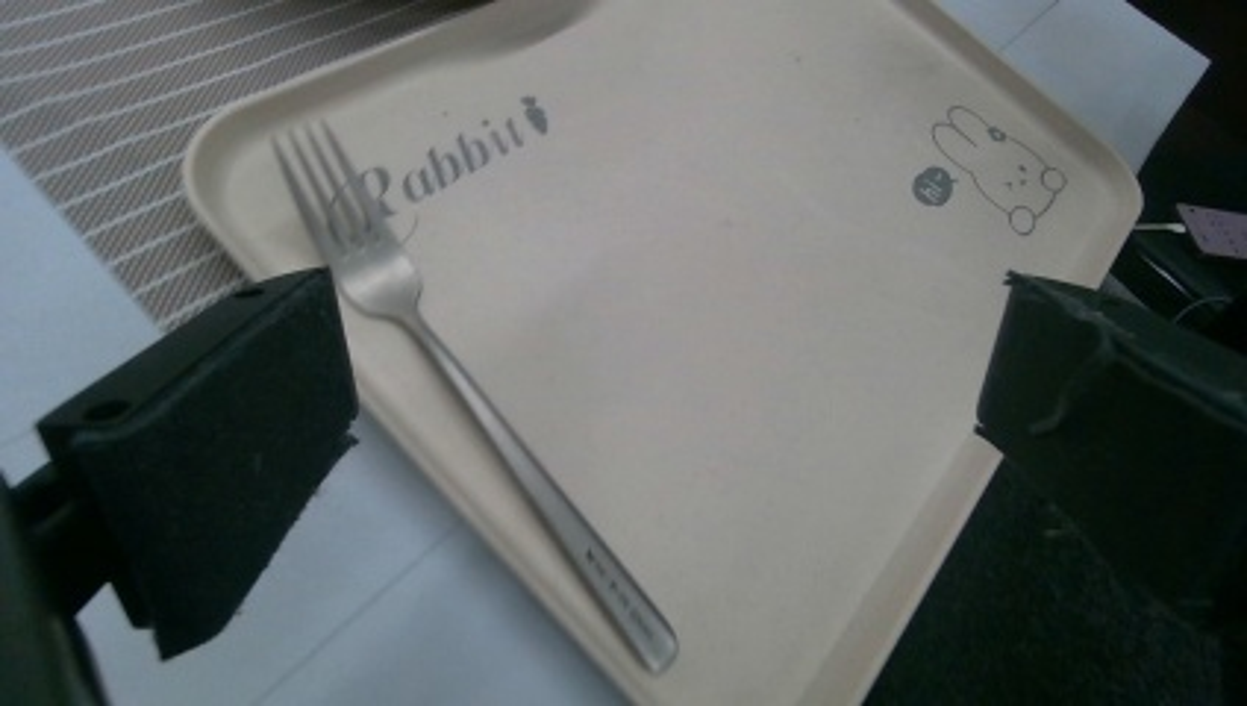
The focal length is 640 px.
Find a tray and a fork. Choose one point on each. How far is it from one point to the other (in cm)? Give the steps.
Tray: at (724, 195), depth ~ 26.6 cm
Fork: at (366, 257), depth ~ 20.9 cm
Offset in the image plane ~ 13.1 cm
Depth offset = 26.6 - 20.9 = 5.7 cm
Straight-line distance = sqrt(offset in the image plane**2 + depth offset**2) = sqrt(13.1**2 + 5.7**2) = 14.3 cm
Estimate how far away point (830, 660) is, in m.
0.190
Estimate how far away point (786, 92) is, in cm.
30.8
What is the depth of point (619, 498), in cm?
19.7
